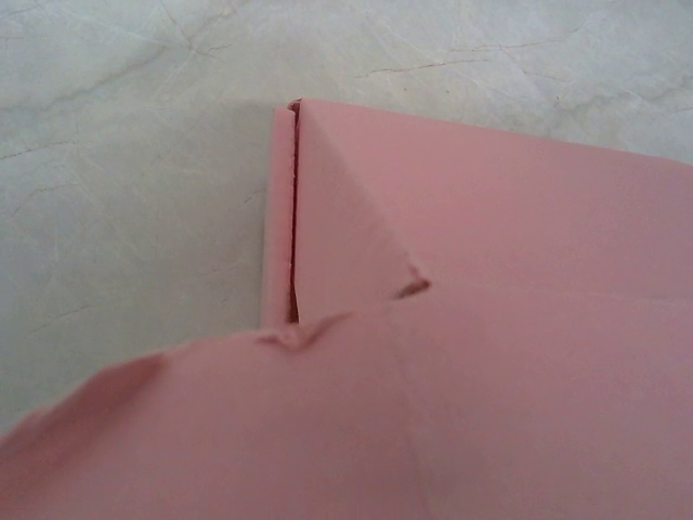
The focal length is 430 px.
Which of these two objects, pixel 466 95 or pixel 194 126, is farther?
pixel 466 95

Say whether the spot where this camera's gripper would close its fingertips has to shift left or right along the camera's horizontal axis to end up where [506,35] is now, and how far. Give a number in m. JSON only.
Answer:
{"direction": "right", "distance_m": 0.084}

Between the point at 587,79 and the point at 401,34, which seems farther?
the point at 587,79

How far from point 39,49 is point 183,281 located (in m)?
0.10

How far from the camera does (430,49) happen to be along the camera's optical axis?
0.20 meters

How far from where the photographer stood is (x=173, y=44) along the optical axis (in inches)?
6.44

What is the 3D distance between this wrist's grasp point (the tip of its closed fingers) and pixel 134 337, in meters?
0.08

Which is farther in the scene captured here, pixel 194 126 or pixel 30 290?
pixel 194 126

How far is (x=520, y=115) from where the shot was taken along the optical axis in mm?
201

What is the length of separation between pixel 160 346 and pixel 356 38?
152 millimetres

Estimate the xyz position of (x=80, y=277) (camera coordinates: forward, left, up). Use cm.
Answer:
(13.2, 8.1, -0.5)

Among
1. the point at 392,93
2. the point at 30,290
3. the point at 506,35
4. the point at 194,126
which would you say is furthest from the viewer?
the point at 506,35

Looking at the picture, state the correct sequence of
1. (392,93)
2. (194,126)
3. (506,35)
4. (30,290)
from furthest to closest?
(506,35)
(392,93)
(194,126)
(30,290)

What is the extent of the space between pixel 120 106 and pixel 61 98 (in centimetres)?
1.9

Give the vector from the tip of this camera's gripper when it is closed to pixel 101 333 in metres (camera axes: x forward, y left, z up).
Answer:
(0.036, 0.074, 0.013)

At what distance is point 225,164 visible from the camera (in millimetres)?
155

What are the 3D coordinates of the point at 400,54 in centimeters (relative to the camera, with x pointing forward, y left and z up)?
(19.2, -2.7, 9.4)

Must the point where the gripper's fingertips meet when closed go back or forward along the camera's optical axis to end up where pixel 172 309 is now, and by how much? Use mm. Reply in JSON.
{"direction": "forward", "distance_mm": 43}

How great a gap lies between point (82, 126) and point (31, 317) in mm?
67

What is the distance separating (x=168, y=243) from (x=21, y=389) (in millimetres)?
58

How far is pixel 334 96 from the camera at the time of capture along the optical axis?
0.18 meters

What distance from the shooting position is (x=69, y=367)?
124mm

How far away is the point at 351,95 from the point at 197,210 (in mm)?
81

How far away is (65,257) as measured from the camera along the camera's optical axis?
0.433 ft

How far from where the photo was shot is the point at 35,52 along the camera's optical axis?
0.15 meters

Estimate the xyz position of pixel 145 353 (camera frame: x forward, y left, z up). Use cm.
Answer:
(13.0, 6.0, -2.8)

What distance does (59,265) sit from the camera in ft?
0.43
